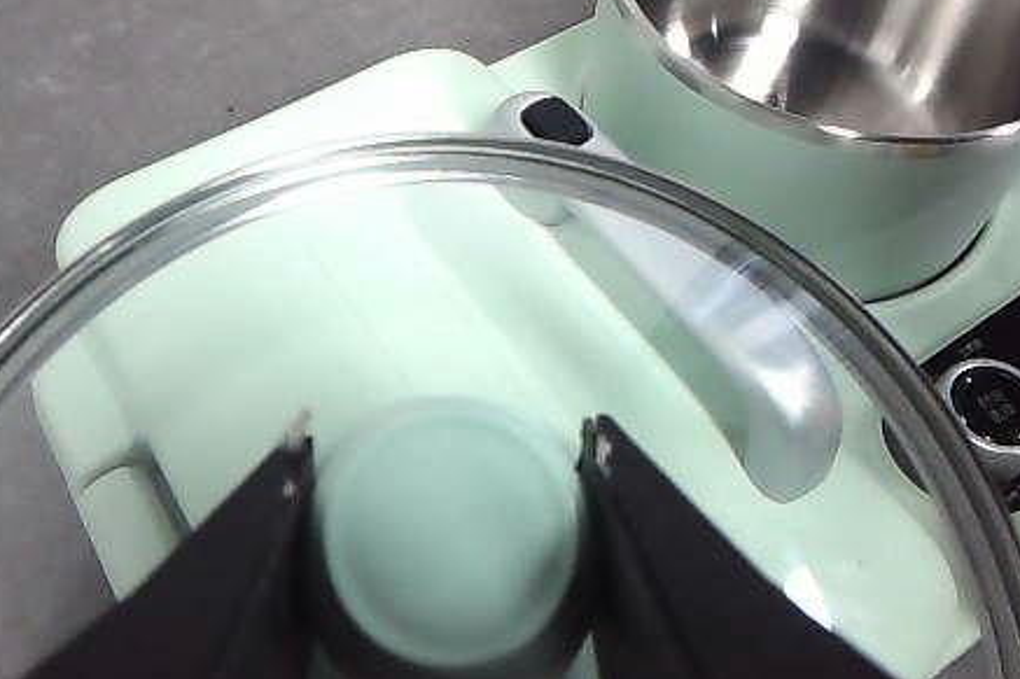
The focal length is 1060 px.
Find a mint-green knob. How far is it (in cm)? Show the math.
Location: (449, 591)
Edges: (316, 560), (582, 560)
Size in pixels = 582 - 316 = 266 px
True size ≈ 2.6 cm
Distance = focal length × true size / size in pixels = 1060 × 2.6 / 266 = 10.4 cm
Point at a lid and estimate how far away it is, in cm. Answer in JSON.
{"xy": [449, 299], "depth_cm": 31.6}
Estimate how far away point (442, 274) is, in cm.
32.2
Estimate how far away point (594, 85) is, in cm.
37.6
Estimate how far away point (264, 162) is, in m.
0.176
